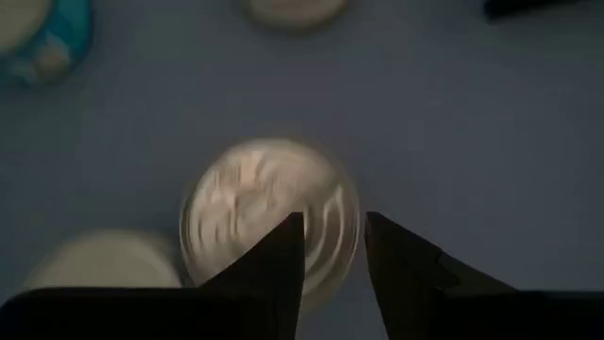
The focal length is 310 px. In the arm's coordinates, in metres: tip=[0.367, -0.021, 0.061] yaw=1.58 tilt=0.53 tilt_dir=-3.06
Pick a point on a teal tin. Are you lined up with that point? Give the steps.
Teal tin: pixel (44, 25)
Going straight down, the gripper lands at: (330, 224)
Gap right in the image ≈ -0.162 m
Gap up in the image ≈ 0.111 m
Image right, in the arm's axes = (cos(yaw), sin(yaw)) = (cos(1.58), sin(1.58)) = (-0.009, 1.000)
Image up, in the arm's axes = (-sin(yaw), cos(yaw)) = (-1.000, -0.009)
Move = gap right × image right + gap up × image up = -0.162 × (-0.009, 1.000) + 0.111 × (-1.000, -0.009) = (-0.110, -0.163) m
Goal = tip + move = (0.367, -0.021) + (-0.110, -0.163) = (0.257, -0.184) m
Length of the move = √((-0.110)² + (-0.163)²) = 0.197 m
Lined up (within 0.02 m)? 0.197 ≥ 0.02, so no
